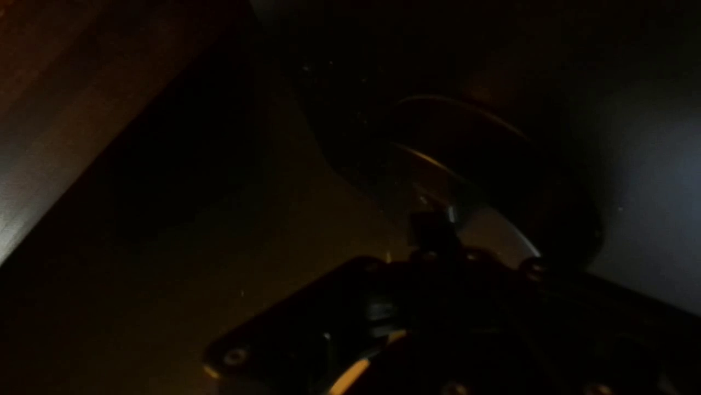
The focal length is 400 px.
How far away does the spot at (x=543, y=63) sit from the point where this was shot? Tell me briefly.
Its depth is about 12.1 centimeters.
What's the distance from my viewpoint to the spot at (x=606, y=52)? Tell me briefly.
10.4 centimeters or so.
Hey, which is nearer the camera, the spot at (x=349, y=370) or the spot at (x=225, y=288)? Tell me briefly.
The spot at (x=349, y=370) is the nearer one.
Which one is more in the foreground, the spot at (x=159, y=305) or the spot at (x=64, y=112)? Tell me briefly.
It's the spot at (x=64, y=112).
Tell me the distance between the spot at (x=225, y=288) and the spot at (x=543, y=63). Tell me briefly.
That's roughly 41.1 centimeters.
